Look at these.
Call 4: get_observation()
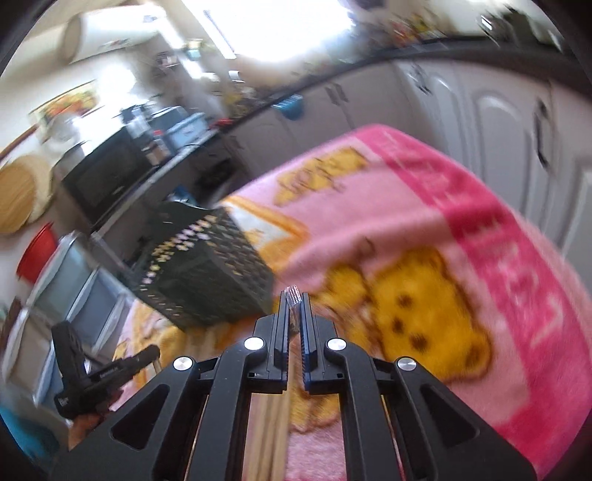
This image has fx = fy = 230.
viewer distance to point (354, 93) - 1151 mm
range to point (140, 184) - 849 mm
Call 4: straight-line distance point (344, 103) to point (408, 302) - 1402 mm
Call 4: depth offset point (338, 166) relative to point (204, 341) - 178 mm
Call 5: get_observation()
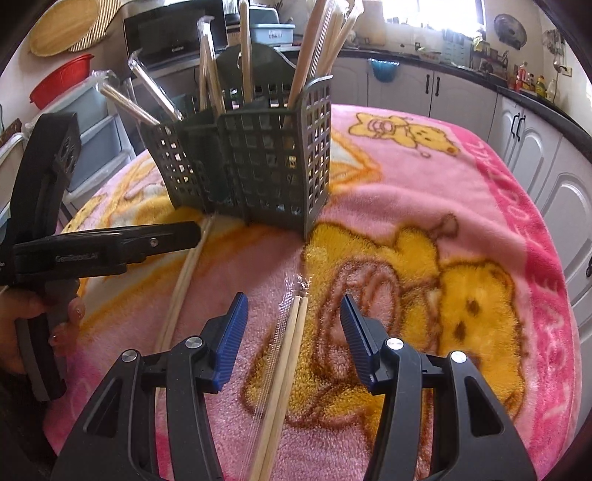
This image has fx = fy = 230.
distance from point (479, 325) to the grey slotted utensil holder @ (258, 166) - 206 mm
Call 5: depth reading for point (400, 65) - 910 mm
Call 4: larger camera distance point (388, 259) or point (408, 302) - Point (388, 259)
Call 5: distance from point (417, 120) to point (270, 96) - 413 mm
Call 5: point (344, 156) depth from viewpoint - 287 mm
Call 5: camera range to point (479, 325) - 118 mm
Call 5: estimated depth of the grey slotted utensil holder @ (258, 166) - 161 mm
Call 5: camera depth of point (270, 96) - 179 mm
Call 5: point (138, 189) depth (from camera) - 301 mm
